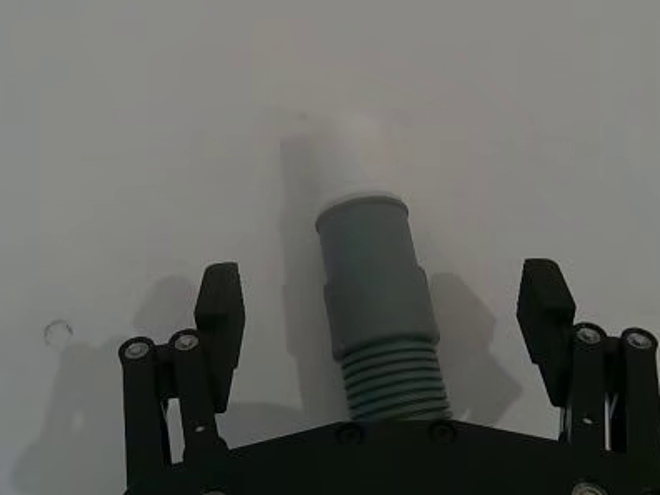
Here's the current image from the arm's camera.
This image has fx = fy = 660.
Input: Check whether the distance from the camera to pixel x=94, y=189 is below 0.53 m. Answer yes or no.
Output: yes
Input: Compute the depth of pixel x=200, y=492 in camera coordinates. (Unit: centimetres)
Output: 11.1 cm
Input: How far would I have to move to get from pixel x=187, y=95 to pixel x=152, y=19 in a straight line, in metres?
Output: 0.036 m
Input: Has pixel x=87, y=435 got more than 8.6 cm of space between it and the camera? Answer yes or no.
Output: yes
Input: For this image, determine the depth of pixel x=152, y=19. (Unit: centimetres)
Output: 24.1 cm
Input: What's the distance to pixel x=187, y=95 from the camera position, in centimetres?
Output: 23.2 cm
